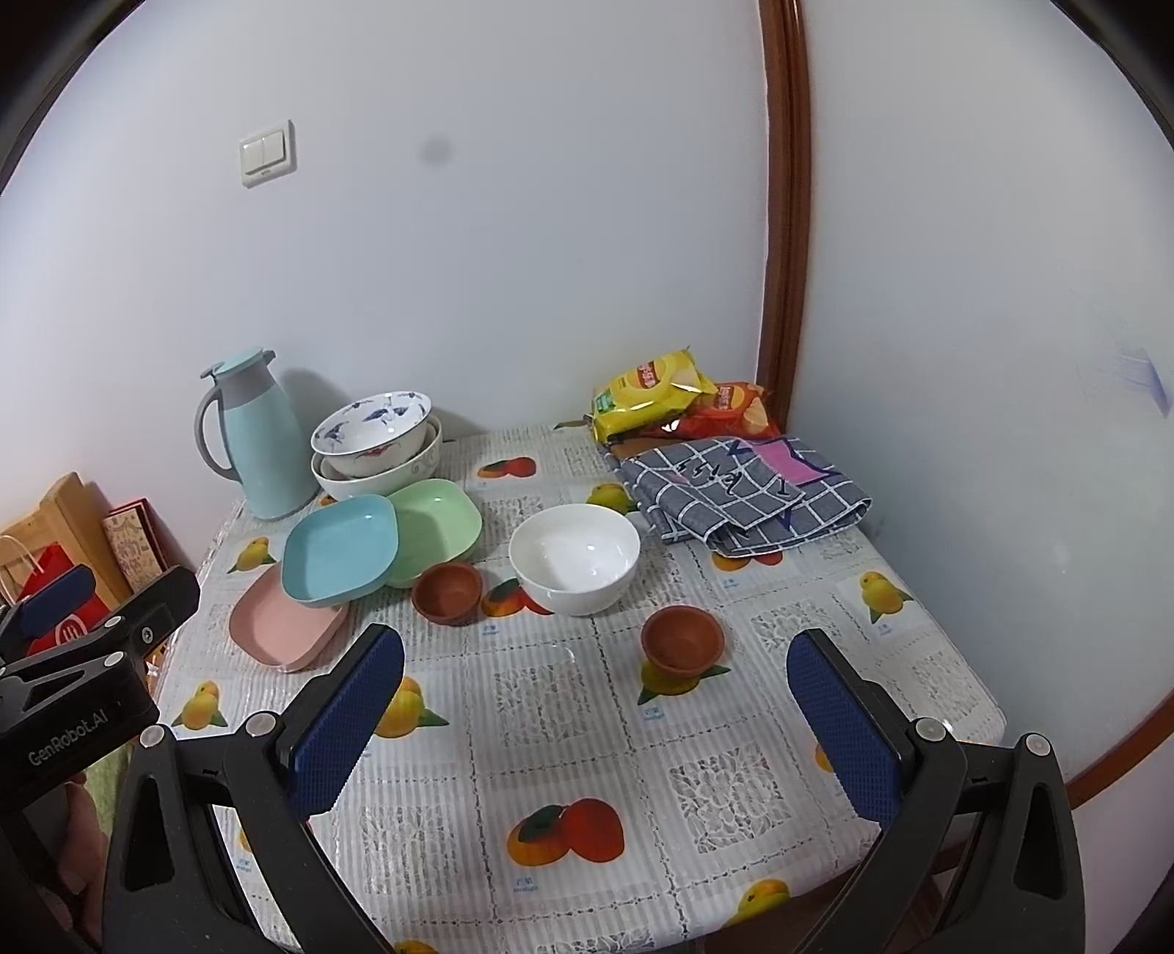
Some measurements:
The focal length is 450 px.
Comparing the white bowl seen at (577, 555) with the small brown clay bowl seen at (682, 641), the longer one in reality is the white bowl.
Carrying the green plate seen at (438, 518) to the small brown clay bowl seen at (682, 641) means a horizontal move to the right in the frame.
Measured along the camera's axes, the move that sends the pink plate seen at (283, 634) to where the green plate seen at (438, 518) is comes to 14.4 centimeters to the right, 12.2 centimeters up and 14.1 centimeters forward.
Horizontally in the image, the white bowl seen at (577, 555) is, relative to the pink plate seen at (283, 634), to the right.
